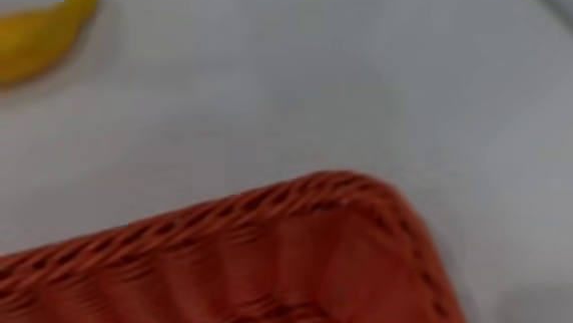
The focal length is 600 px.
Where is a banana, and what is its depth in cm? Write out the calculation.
Position in the image: (40, 36)
Edge pixels: (36, 9), (57, 61)
Size in the image = √((57 - 36)² + (61 - 9)²) = 56 px
Physical size ≈ 3.5 cm
Distance from the camera = focal length · physical size / size in the image = 600 · 3.5 / 56 = 37.5 cm
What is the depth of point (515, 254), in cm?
35.3
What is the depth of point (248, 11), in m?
0.43
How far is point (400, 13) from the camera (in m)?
0.42
